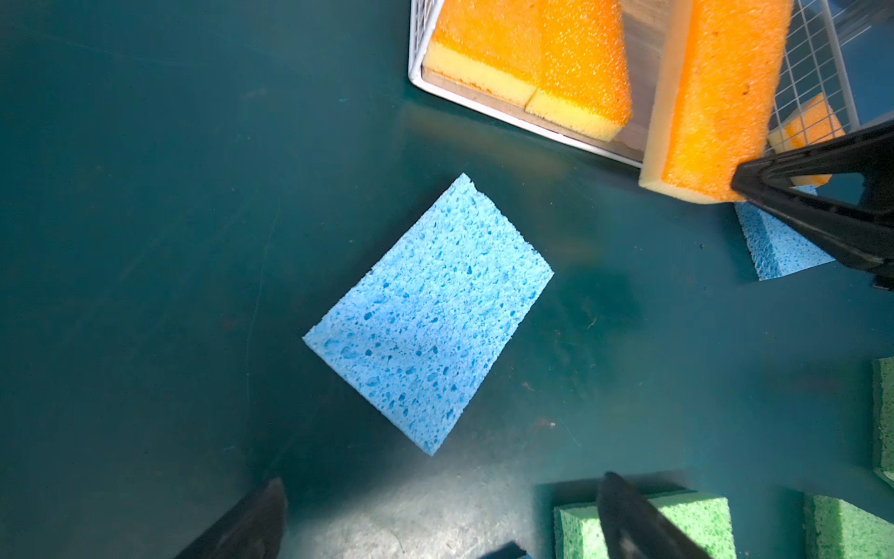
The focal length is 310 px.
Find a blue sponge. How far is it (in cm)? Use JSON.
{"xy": [414, 336], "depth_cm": 14.8}
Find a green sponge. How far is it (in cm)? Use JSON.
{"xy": [696, 513], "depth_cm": 18.2}
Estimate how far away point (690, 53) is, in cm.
17.4
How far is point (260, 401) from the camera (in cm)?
13.5
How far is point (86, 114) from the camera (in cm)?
13.2
